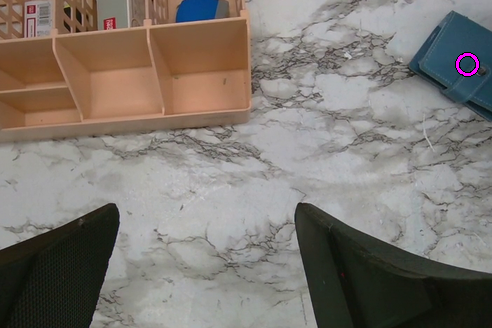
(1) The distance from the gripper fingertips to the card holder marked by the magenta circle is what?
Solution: Roughly 32 cm
